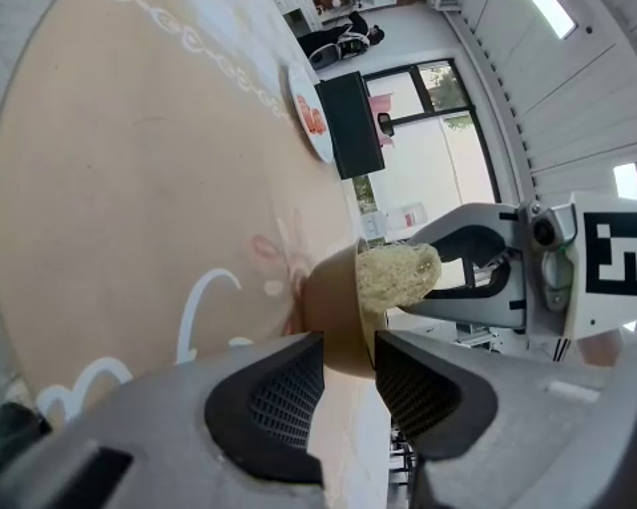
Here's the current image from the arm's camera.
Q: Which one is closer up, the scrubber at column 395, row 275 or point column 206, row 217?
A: It's point column 206, row 217.
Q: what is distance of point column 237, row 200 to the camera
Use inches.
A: The depth is 4 inches.
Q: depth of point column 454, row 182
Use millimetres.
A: 2327 millimetres from the camera.
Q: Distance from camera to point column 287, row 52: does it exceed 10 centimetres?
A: yes
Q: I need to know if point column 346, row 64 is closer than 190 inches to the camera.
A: yes
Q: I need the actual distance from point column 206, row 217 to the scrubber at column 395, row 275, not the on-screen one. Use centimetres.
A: I get 11 centimetres.
